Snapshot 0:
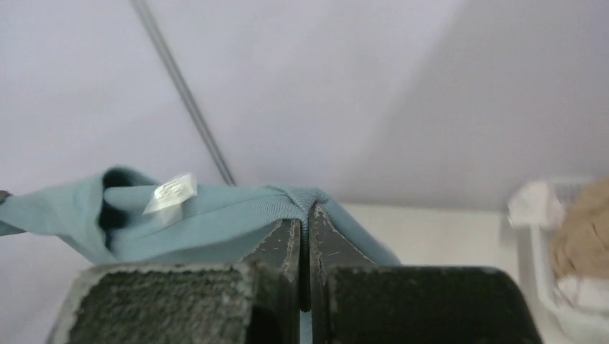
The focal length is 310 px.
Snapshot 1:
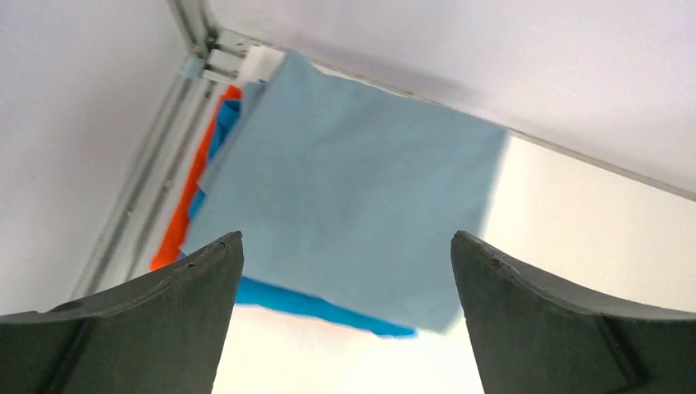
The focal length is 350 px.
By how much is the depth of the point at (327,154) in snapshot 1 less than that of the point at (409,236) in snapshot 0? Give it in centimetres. 44 cm
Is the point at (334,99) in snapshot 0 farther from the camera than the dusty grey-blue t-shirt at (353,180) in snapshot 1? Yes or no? Yes
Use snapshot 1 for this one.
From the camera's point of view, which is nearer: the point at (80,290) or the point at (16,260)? The point at (16,260)
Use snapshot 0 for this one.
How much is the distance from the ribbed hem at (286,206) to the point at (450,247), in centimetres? Roughly 68 cm
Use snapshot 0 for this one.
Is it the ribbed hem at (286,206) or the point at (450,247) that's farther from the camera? The point at (450,247)
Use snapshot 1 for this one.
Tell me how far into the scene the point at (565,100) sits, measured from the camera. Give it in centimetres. Roughly 37 cm
